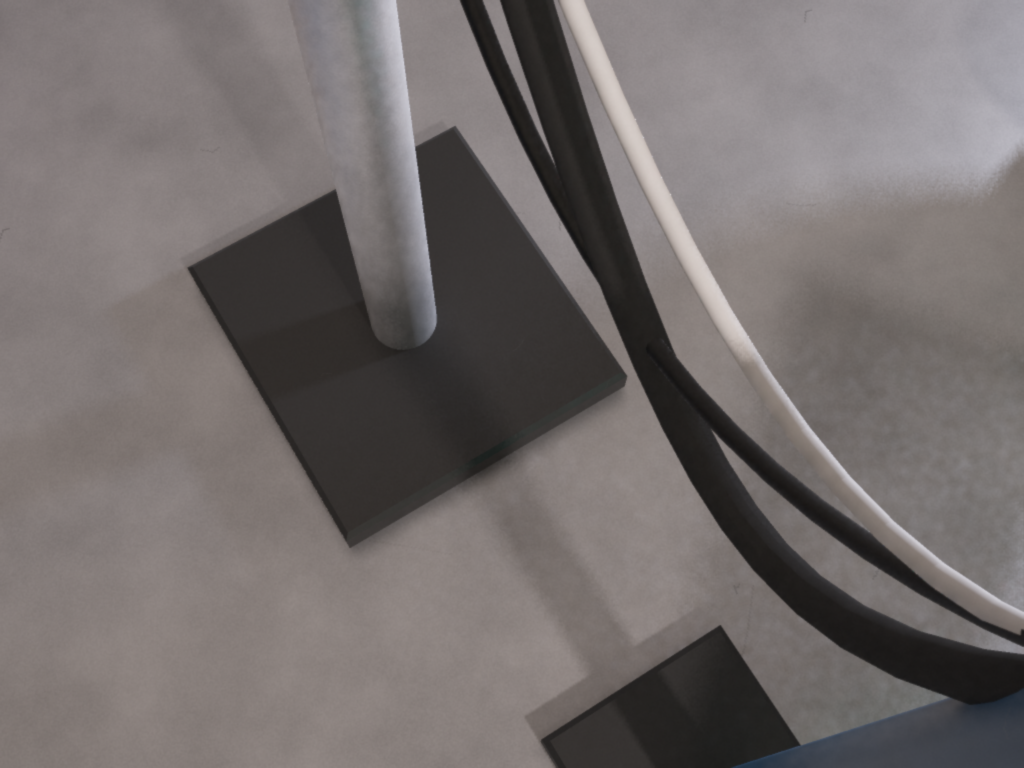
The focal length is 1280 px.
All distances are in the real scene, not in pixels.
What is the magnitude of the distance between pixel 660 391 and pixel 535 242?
26.8 cm

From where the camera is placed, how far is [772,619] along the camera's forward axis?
0.446 meters

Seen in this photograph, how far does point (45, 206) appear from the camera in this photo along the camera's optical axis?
1.634 ft

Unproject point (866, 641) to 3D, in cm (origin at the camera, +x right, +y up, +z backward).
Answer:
(5.2, -3.8, -18.8)

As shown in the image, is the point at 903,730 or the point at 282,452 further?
the point at 282,452

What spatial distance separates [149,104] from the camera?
1.685 ft

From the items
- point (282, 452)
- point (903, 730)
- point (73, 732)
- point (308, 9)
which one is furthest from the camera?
point (282, 452)

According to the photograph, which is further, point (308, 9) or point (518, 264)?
point (518, 264)

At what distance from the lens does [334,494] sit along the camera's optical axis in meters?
0.444

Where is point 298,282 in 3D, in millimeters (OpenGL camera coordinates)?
(-79, 37, -471)

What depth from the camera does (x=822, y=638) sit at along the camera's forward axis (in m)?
0.443

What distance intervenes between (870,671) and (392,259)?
0.709 feet

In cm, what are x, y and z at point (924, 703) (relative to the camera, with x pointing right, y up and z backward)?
(14.1, -10.9, -43.6)

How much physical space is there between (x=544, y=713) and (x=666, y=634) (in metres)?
0.050

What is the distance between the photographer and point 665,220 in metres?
0.177

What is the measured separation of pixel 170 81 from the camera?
1.698ft

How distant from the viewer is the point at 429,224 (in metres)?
0.480

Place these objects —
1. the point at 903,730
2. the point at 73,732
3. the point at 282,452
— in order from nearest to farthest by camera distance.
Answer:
the point at 903,730 < the point at 73,732 < the point at 282,452

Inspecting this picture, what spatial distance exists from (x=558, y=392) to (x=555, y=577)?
0.066 metres

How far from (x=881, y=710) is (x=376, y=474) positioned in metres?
0.191

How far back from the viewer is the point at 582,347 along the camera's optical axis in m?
0.463

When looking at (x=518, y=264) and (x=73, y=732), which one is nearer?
(x=73, y=732)

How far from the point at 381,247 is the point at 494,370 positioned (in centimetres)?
9.1
